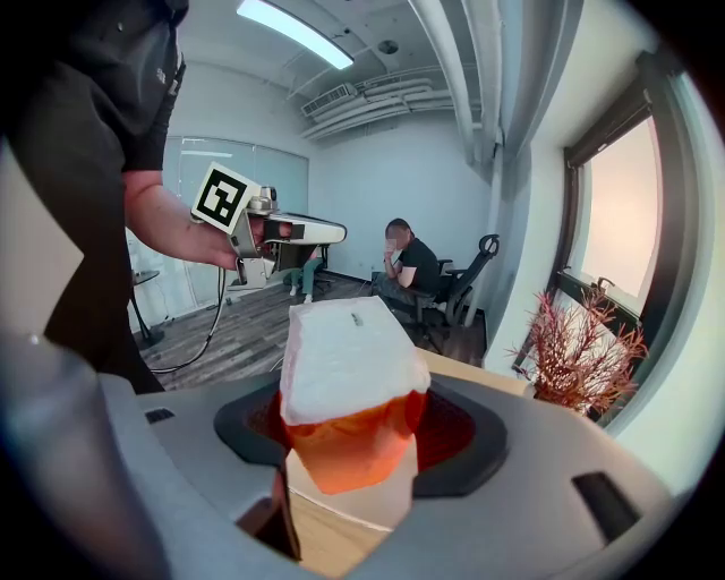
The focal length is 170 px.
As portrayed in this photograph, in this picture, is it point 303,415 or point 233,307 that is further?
point 233,307

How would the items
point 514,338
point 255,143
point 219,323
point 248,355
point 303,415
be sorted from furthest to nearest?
point 255,143
point 219,323
point 248,355
point 514,338
point 303,415

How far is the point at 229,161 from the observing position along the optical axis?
68.88 inches

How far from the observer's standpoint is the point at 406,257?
4.064ft

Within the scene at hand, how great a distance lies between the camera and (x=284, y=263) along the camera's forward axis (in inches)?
10.46

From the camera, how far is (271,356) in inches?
51.91

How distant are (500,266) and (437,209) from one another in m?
1.107

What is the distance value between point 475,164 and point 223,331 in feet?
11.799

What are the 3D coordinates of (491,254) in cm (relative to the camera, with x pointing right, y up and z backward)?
(91.9, 23.1, -103.7)

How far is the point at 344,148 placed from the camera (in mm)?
2514

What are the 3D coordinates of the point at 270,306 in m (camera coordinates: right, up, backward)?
(-1.246, -0.269, -2.159)

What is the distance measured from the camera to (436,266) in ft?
4.065

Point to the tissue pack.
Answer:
[349,364]

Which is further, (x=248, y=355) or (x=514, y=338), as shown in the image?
(x=248, y=355)

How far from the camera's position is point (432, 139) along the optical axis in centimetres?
181.3

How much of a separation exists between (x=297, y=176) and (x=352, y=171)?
1043 mm

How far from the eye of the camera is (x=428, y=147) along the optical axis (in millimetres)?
1876

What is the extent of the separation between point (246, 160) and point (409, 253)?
2.759 m
